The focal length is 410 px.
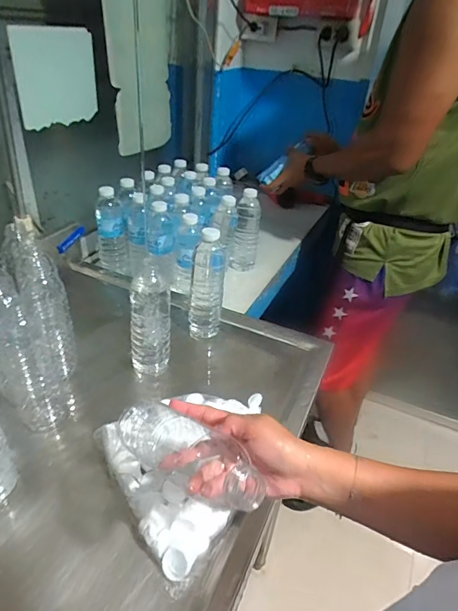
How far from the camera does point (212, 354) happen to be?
2.506 ft

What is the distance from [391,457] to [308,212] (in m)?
1.051

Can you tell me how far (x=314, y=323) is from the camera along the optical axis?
1.134 metres

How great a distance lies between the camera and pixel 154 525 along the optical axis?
0.472 m

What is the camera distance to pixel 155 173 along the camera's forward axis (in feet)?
3.436

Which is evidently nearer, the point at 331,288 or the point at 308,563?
the point at 331,288

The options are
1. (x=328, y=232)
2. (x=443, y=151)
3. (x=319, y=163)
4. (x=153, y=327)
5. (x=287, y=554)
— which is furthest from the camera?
(x=287, y=554)

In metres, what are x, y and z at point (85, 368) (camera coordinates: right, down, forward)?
(-0.241, 0.106, 0.692)

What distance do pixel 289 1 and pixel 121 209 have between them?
2.804 ft

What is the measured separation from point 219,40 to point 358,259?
876 millimetres

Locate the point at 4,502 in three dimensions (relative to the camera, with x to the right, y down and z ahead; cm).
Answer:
(-28.1, 24.6, 51.7)

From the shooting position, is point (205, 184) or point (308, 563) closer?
point (205, 184)

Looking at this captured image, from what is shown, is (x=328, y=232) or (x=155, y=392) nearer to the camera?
(x=155, y=392)

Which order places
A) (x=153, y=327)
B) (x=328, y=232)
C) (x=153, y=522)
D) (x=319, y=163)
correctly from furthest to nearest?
(x=328, y=232), (x=319, y=163), (x=153, y=327), (x=153, y=522)

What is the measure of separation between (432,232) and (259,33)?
86.6cm

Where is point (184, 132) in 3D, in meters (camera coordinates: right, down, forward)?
(-0.153, -0.597, 1.427)

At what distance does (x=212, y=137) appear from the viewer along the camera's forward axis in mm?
1420

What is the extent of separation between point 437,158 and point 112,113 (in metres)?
0.734

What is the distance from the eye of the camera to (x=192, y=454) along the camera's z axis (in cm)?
44.1

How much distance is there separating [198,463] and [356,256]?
0.730 m

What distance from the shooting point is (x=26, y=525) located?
19.73 inches

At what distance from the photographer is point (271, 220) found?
1.414 m

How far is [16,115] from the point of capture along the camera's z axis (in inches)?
29.72
